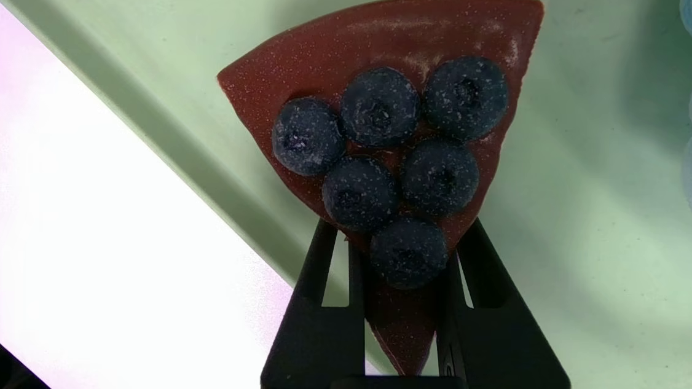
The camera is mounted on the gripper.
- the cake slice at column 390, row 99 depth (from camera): 76 mm
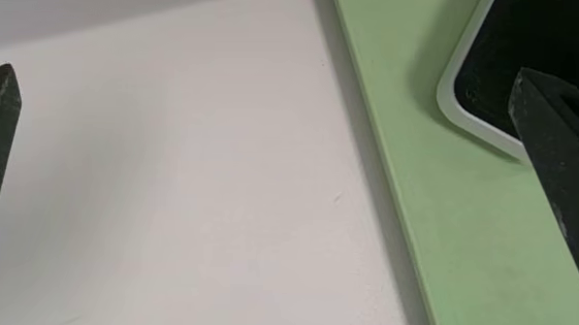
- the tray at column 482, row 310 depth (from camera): 300 mm
